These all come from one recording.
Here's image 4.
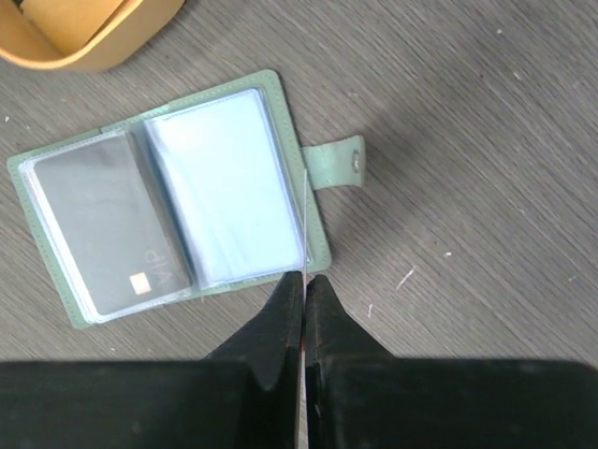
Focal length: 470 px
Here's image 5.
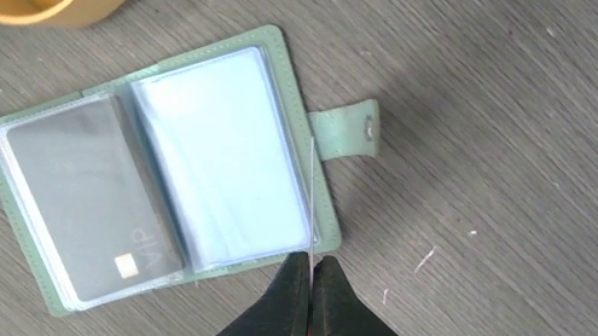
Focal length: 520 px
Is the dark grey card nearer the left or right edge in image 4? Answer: Left
